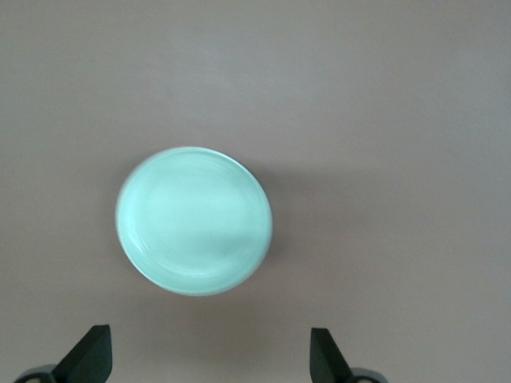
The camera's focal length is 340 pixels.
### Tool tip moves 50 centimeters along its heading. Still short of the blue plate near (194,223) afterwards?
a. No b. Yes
a

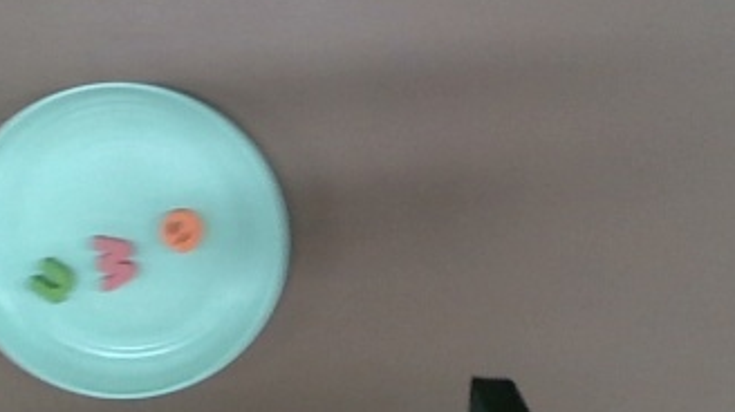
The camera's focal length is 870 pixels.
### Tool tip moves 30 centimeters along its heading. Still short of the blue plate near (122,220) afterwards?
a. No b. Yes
b

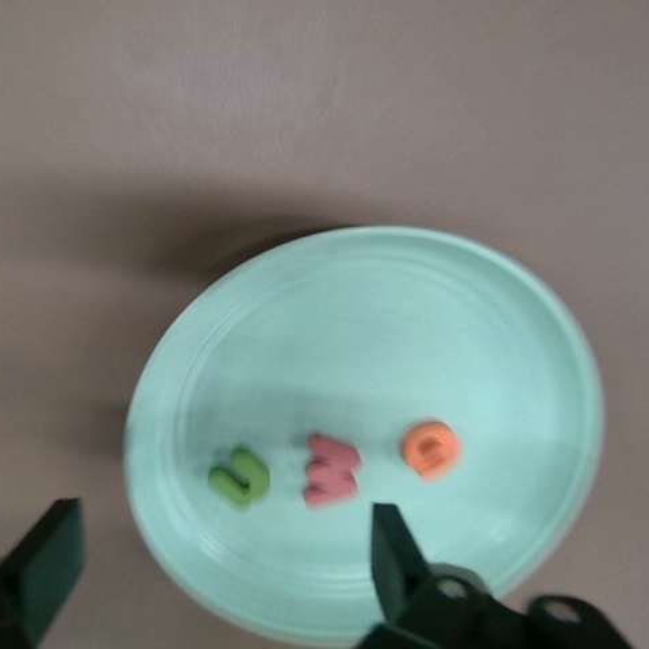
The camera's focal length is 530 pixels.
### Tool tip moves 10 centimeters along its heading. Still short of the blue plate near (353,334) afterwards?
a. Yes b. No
b

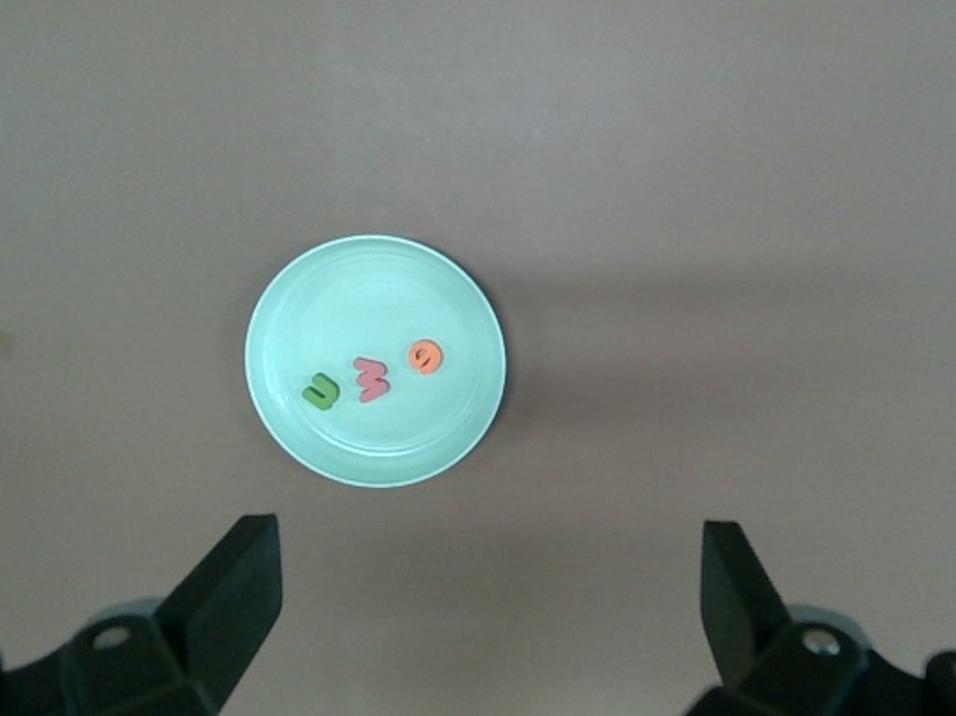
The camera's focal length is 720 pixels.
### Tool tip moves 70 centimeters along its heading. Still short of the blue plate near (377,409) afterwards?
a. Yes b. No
b

